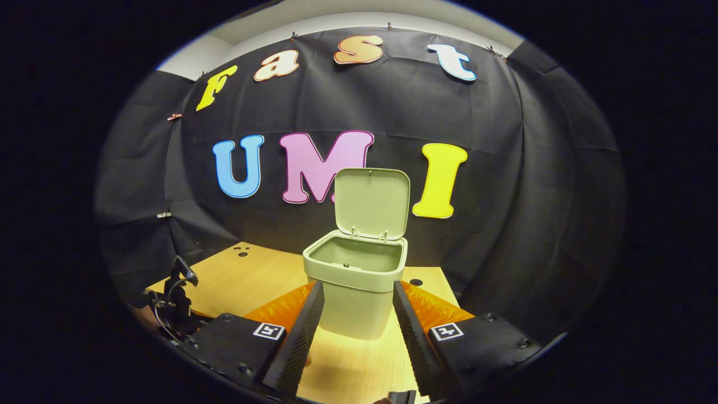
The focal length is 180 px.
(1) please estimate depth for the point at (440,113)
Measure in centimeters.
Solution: about 48.8 centimeters
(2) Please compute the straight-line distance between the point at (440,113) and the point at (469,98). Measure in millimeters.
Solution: about 162 millimeters
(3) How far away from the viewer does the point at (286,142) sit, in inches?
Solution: about 23.5 inches
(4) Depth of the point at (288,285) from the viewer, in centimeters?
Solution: about 58.7 centimeters
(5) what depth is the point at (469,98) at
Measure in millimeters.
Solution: about 442 millimeters
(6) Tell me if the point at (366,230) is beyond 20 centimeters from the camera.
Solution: yes
